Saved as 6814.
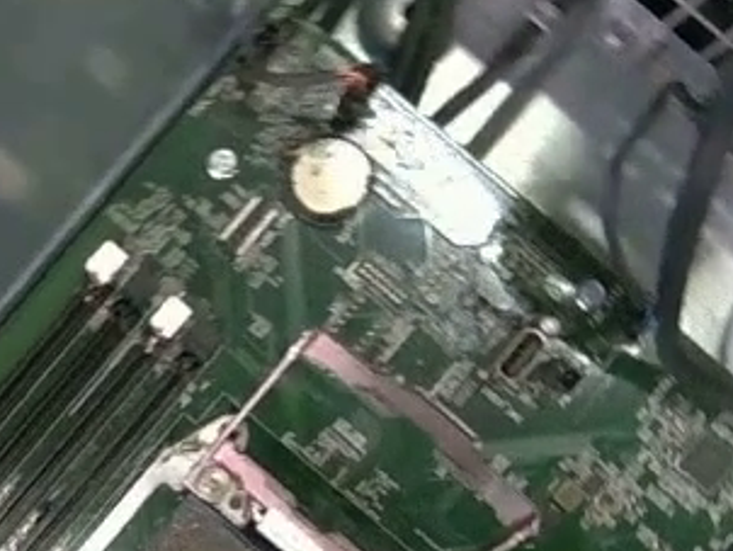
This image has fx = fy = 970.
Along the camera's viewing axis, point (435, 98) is 0.281 m out.
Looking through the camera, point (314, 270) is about 0.254 m away.
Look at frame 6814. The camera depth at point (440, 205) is 0.262 m.
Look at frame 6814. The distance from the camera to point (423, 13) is 0.278 m.
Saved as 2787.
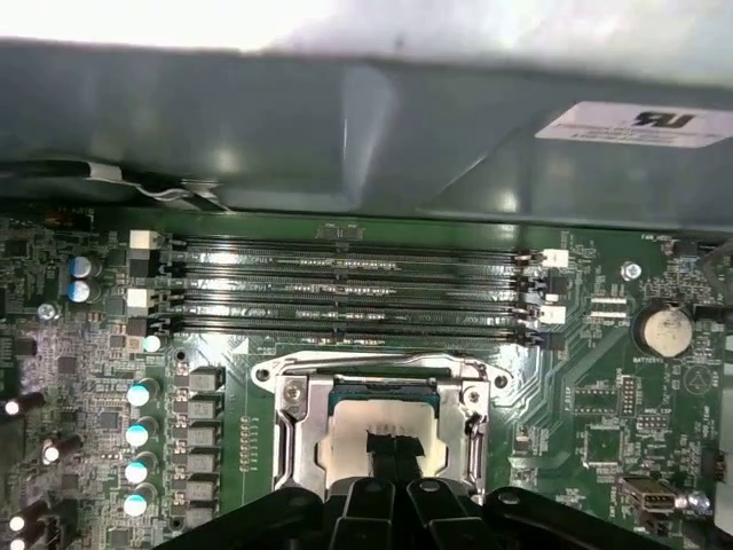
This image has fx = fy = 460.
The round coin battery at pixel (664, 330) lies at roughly 0.182 m from the camera.
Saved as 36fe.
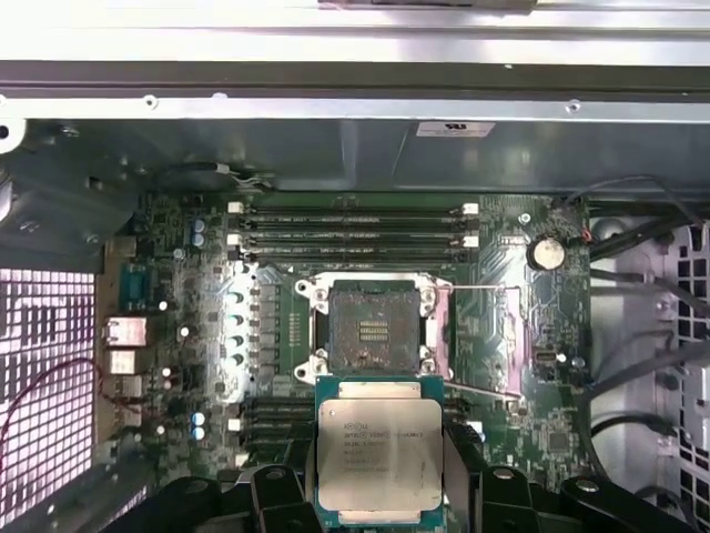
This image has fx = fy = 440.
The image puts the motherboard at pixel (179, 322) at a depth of 0.290 m.
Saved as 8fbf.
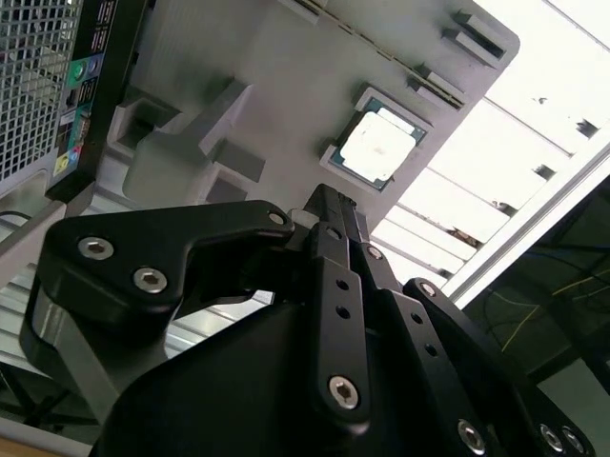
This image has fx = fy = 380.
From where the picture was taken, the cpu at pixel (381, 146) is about 0.266 m away.
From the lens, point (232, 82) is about 0.260 m away.
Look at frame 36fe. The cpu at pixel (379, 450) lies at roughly 0.152 m from the camera.
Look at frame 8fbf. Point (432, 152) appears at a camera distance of 0.283 m.
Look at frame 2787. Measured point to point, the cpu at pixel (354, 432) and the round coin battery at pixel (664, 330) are 0.131 m apart.
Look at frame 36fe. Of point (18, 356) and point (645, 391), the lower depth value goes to point (18, 356).
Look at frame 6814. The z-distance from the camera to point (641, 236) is 0.282 m.
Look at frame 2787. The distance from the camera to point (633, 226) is 0.182 m.
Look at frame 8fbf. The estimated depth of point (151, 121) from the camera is 0.268 m.
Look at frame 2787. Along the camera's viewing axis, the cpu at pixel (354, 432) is 0.174 m out.
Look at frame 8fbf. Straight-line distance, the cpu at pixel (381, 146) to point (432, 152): 0.045 m.
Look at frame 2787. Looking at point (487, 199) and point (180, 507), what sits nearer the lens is point (487, 199).
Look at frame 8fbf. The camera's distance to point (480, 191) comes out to 0.306 m.
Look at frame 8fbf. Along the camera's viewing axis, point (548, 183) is 0.298 m out.
